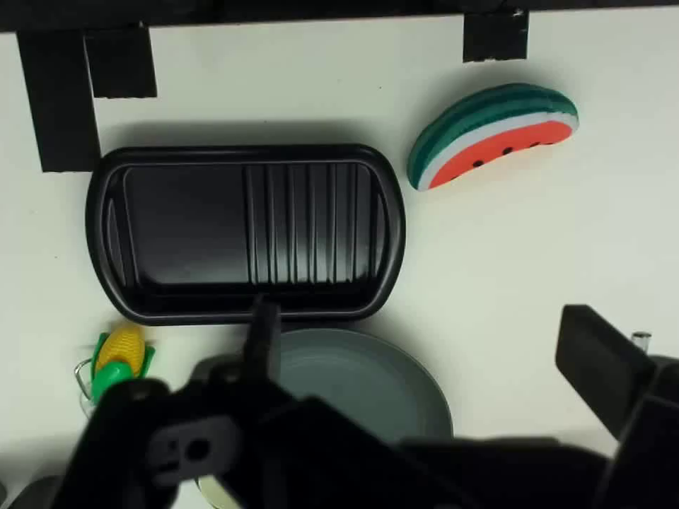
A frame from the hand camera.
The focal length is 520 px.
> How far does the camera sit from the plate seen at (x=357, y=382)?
Looks like 505 millimetres.
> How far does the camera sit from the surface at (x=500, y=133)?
Looks like 389 millimetres.
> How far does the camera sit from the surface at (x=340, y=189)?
Looks like 432 millimetres.
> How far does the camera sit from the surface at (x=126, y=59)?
Looks like 389 millimetres.
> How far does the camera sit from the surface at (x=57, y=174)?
Looks like 417 millimetres.
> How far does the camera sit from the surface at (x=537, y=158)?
Looks like 440 millimetres.
